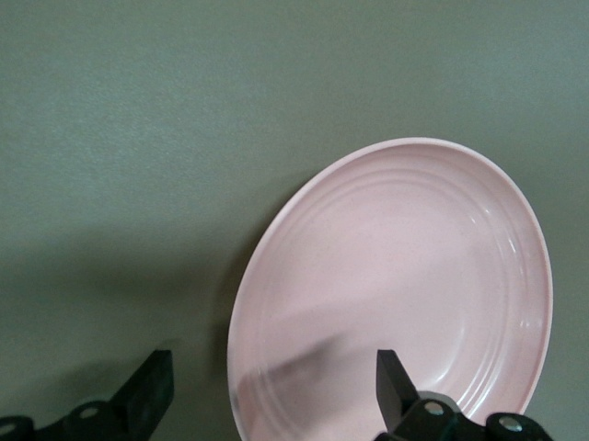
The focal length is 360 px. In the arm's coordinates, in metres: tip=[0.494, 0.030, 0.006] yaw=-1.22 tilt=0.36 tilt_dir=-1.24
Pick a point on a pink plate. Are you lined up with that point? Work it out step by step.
Pink plate: at (408, 250)
Spot straight below the gripper: (269, 350)
Gap right in the image ~ 0.084 m
Gap up in the image ~ 0.043 m
Image right, in the arm's axes = (cos(yaw), sin(yaw)) = (cos(-1.22), sin(-1.22)) = (0.344, -0.939)
Image up, in the arm's axes = (-sin(yaw), cos(yaw)) = (0.939, 0.344)
Move = gap right * image right + gap up * image up = 0.084 * (0.344, -0.939) + 0.043 * (0.939, 0.344) = (0.069, -0.064) m
Target = tip + move = (0.494, 0.030) + (0.069, -0.064) = (0.563, -0.034) m
Length of the move = sqrt(0.069**2 + (-0.064)**2) = 0.094 m
Lined up (within 0.02 m)? 0.094 >= 0.02, so no
